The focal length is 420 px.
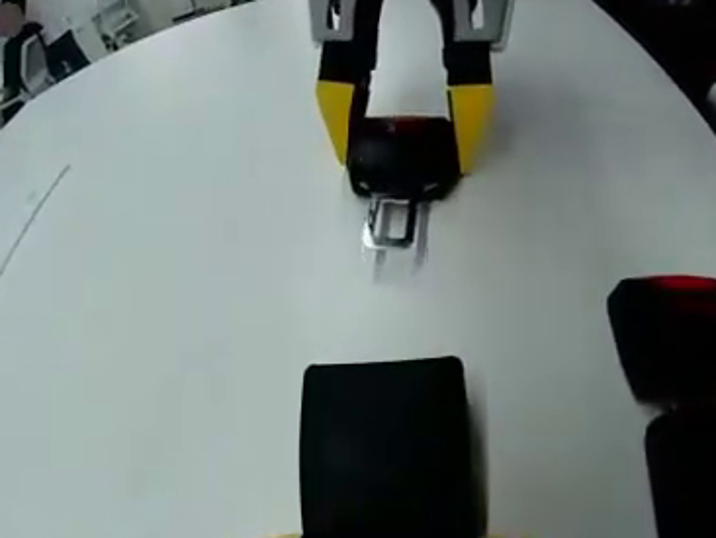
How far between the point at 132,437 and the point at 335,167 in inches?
6.77

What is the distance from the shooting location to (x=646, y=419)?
122mm

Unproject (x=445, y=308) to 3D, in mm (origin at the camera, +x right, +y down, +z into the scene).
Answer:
(35, 15, 164)

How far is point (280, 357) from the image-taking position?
0.531 ft

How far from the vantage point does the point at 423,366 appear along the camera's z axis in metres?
0.112

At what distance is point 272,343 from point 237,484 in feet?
0.193

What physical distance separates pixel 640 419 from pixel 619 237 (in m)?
0.091

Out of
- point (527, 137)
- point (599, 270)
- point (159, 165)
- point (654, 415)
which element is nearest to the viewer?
point (654, 415)

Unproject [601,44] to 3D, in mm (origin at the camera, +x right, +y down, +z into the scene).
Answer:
(232, -237, 318)

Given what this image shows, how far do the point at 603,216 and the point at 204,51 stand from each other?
0.459 m

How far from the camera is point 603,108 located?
24.3 cm

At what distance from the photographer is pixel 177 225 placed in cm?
22.3

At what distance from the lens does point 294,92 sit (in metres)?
0.296

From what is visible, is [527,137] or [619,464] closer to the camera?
[619,464]

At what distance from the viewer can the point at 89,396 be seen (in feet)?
0.542

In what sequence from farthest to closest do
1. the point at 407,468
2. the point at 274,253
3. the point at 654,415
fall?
the point at 274,253 > the point at 654,415 > the point at 407,468

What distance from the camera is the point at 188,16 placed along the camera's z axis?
3588 mm

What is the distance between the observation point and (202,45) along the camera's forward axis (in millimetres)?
451

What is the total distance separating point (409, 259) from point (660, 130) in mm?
218

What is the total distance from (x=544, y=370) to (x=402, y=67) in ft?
0.839

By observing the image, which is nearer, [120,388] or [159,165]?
[120,388]

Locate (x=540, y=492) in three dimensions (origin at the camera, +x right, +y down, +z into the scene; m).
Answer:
(0.062, 0.074, 0.115)

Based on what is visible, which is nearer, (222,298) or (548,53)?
(222,298)
